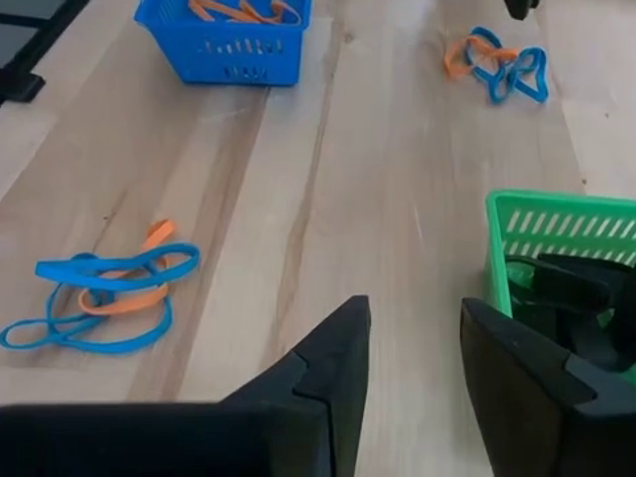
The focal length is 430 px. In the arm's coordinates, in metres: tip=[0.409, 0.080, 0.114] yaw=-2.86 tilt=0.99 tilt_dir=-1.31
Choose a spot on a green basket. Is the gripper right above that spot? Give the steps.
Green basket: at (596, 227)
Where the gripper would land: (393, 425)
Error right in the image ≈ 0.110 m
Error up in the image ≈ 0.092 m
Image right, in the arm's axes = (cos(yaw), sin(yaw)) = (cos(-2.86), sin(-2.86)) = (-0.961, -0.278)
Image up, in the arm's axes = (-sin(yaw), cos(yaw)) = (0.278, -0.961)
Move = error right * image right + error up * image up = 0.110 * (-0.961, -0.278) + 0.092 * (0.278, -0.961) = (-0.080, -0.119) m
Goal = tip + move = (0.409, 0.080) + (-0.080, -0.119) = (0.329, -0.039) m
Distance to move = sqrt((-0.080)^2 + (-0.119)^2) = 0.143 m
Lined up (within 0.02 m)? 0.143 >= 0.02, so no
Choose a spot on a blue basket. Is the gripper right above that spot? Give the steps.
Blue basket: at (223, 52)
Where the gripper would land: (393, 425)
Error right in the image ≈ -0.118 m
Error up in the image ≈ 0.234 m
Image right, in the arm's axes = (cos(yaw), sin(yaw)) = (cos(-2.86), sin(-2.86)) = (-0.961, -0.278)
Image up, in the arm's axes = (-sin(yaw), cos(yaw)) = (0.278, -0.961)
Move = error right * image right + error up * image up = -0.118 * (-0.961, -0.278) + 0.234 * (0.278, -0.961) = (0.178, -0.192) m
Goal = tip + move = (0.409, 0.080) + (0.178, -0.192) = (0.587, -0.112) m
Distance to move = sqrt(0.178^2 + (-0.192)^2) = 0.262 m
Lined up (within 0.02 m)? 0.262 >= 0.02, so no
